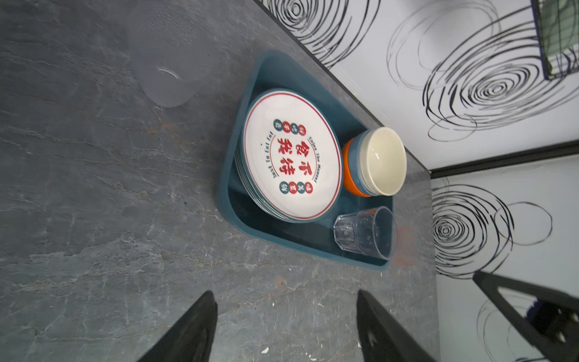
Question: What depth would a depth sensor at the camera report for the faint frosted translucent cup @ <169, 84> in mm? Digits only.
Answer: 261

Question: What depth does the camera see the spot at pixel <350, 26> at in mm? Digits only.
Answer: 434

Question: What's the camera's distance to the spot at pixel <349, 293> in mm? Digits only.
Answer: 406

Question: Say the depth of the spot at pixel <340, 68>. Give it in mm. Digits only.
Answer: 518

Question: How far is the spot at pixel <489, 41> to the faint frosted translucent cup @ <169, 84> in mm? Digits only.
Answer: 602

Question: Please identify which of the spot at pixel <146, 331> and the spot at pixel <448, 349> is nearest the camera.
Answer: spot at pixel <146, 331>

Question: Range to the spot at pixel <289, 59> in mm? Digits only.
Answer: 299

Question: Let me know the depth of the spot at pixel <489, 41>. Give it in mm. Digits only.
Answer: 411

